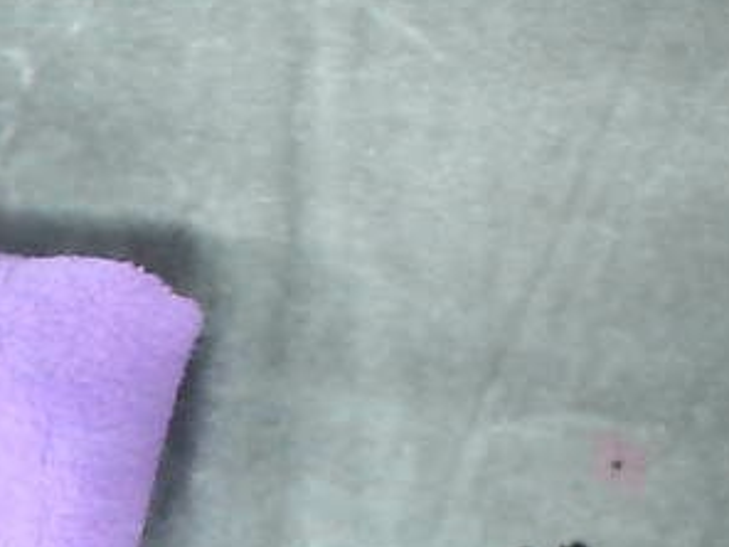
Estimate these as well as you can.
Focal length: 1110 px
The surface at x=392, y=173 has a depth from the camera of 22.9 centimeters.
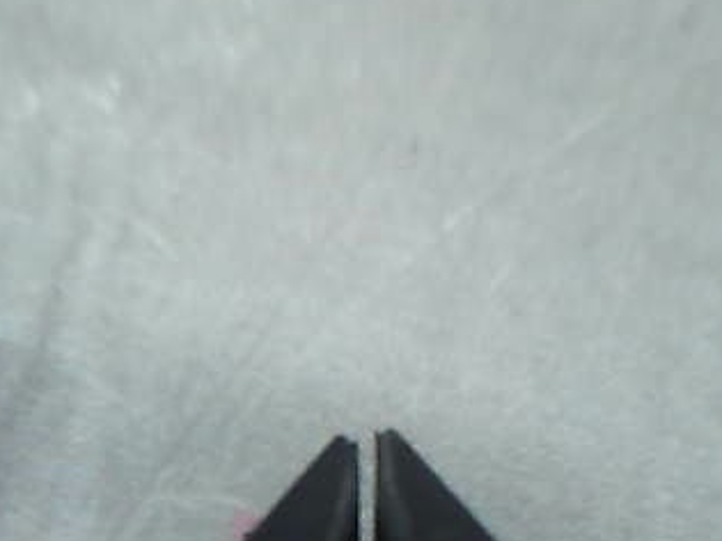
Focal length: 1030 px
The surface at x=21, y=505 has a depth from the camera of 27.3 centimeters.
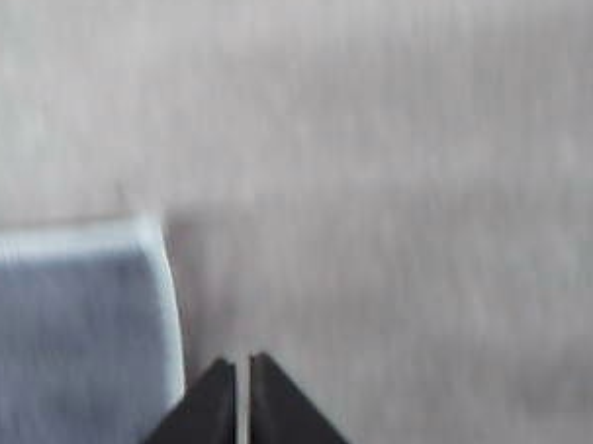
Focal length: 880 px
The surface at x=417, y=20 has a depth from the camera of 26.6 centimeters.
